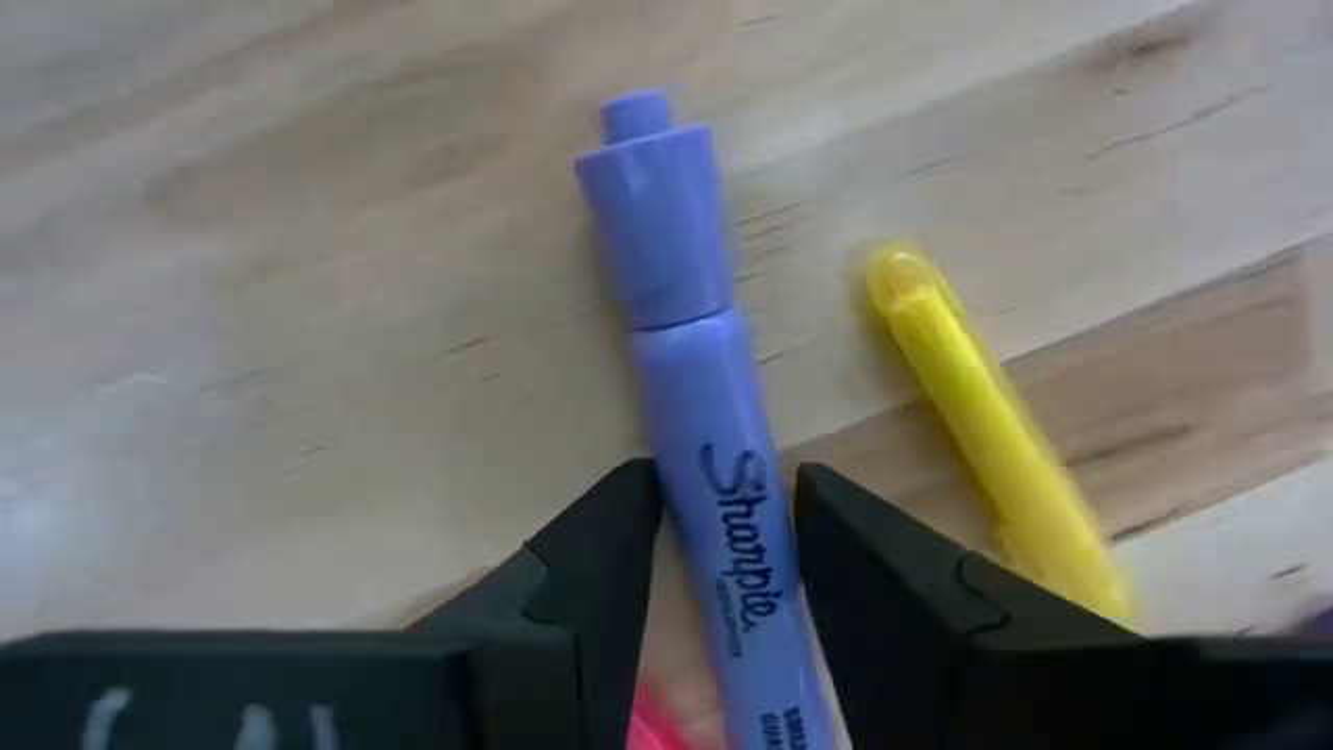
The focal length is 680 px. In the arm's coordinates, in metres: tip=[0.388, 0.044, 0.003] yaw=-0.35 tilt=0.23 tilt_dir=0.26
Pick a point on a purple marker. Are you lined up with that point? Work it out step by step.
Purple marker: pixel (702, 446)
Going straight down, the gripper lands at: (733, 498)
Error right in the image ≈ -0.008 m
Error up in the image ≈ 0.014 m
Image right, in the arm's axes = (cos(yaw), sin(yaw)) = (cos(-0.35), sin(-0.35)) = (0.939, -0.343)
Image up, in the arm's axes = (-sin(yaw), cos(yaw)) = (0.343, 0.939)
Move = error right * image right + error up * image up = -0.008 * (0.939, -0.343) + 0.014 * (0.343, 0.939) = (-0.003, 0.016) m
New position = tip + move = (0.388, 0.044) + (-0.003, 0.016) = (0.385, 0.060) m
Length of the move = sqrt((-0.003)^2 + 0.016^2) = 0.016 m
Lined up (within 0.02 m)? 0.016 < 0.02, so yes
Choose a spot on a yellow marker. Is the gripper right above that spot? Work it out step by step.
Yellow marker: pixel (992, 438)
Going straight down, the gripper lands at: (733, 498)
Error right in the image ≈ 0.037 m
Error up in the image ≈ 0.012 m
Image right, in the arm's axes = (cos(yaw), sin(yaw)) = (cos(-0.35), sin(-0.35)) = (0.939, -0.343)
Image up, in the arm's axes = (-sin(yaw), cos(yaw)) = (0.343, 0.939)
Move = error right * image right + error up * image up = 0.037 * (0.939, -0.343) + 0.012 * (0.343, 0.939) = (0.039, -0.001) m
New position = tip + move = (0.388, 0.044) + (0.039, -0.001) = (0.427, 0.043) m
Length of the move = sqrt(0.039^2 + (-0.001)^2) = 0.039 m
Lined up (within 0.02 m)? 0.039 >= 0.02, so no
